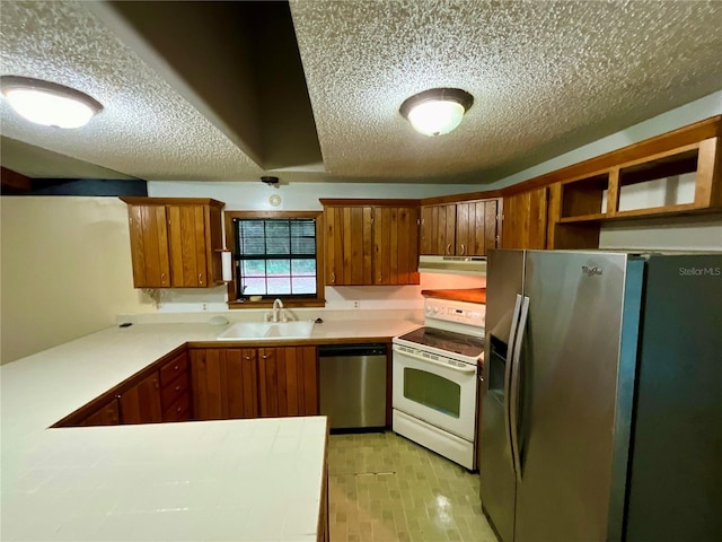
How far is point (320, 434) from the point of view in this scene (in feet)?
3.88

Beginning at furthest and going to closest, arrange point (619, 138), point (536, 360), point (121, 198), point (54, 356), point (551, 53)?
point (121, 198)
point (54, 356)
point (619, 138)
point (536, 360)
point (551, 53)

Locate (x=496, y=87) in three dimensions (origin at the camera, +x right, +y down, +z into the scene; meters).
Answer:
(0.58, -0.78, 1.20)

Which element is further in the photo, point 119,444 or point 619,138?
point 619,138

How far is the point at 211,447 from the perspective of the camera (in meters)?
1.09

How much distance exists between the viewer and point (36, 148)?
211cm

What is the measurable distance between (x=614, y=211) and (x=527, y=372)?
3.05ft

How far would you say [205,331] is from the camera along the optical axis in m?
2.69

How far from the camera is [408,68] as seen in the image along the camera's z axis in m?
1.06

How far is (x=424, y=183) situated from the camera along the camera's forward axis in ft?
9.84

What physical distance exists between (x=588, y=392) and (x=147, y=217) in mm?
3333

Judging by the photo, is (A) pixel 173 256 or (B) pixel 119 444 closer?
(B) pixel 119 444

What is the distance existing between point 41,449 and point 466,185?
3.50 metres

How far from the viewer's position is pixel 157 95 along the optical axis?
1224 mm

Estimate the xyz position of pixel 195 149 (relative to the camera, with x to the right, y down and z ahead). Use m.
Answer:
(-1.13, -0.83, 1.91)

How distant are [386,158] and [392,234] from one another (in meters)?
0.81

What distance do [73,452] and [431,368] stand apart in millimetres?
1996

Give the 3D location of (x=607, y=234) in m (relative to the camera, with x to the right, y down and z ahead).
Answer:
(1.58, -0.24, 1.80)

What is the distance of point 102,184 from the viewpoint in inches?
109

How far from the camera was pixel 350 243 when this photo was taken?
9.07 ft

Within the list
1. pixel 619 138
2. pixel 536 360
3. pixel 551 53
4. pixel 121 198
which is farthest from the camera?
pixel 121 198

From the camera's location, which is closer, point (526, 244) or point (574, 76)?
point (574, 76)

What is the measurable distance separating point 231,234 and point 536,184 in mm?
2752
